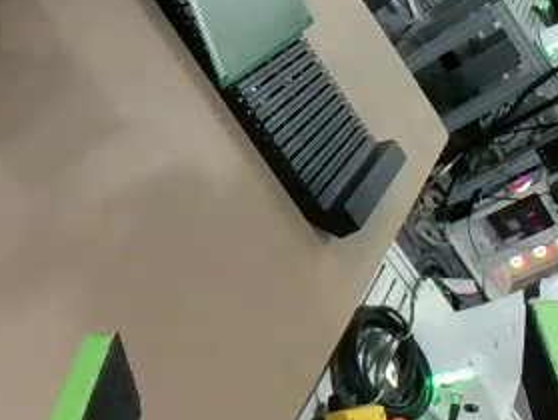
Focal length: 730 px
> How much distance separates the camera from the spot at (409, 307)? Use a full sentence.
Relative to the camera, the spot at (409, 307) sits at a depth of 1.042 meters.
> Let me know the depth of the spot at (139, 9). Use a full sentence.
The distance between the lens and the spot at (139, 9) is 0.676 meters.
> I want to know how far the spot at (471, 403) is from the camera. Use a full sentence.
Looking through the camera, the spot at (471, 403) is about 0.971 meters away.
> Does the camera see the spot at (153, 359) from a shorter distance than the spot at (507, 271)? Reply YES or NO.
YES
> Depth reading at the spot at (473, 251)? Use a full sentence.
The z-distance from the camera to the spot at (473, 251) is 3.046 meters.
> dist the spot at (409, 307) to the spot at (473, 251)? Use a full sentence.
The spot at (473, 251) lies at a distance from the spot at (409, 307) of about 2.106 meters.
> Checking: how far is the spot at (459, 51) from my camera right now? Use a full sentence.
In camera coordinates, the spot at (459, 51) has a depth of 2.830 meters.
